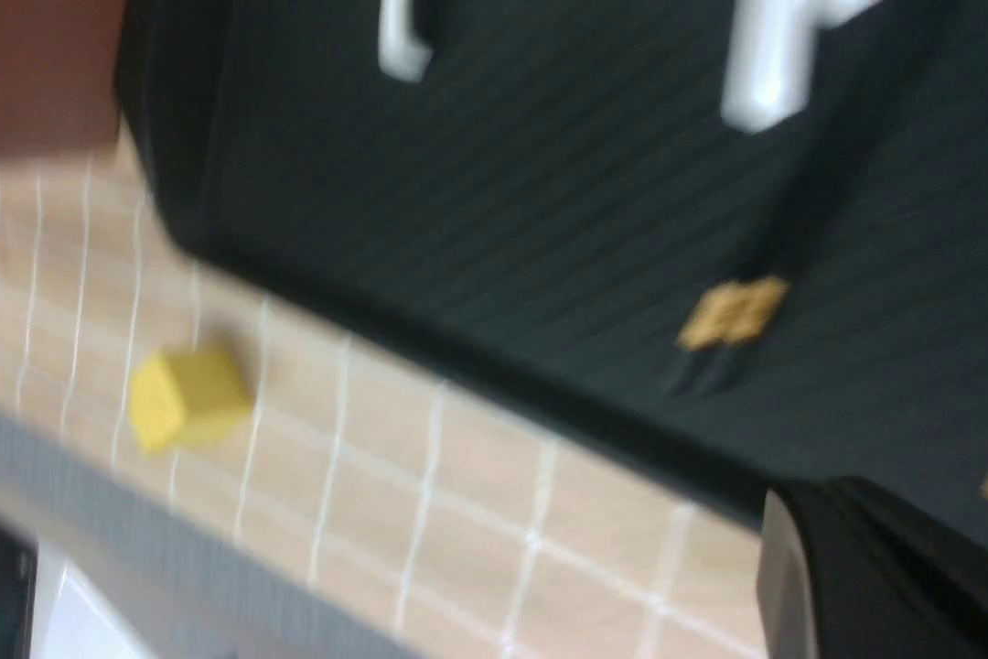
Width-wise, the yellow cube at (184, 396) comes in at 5.2 cm.
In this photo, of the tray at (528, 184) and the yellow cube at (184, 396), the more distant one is the yellow cube.
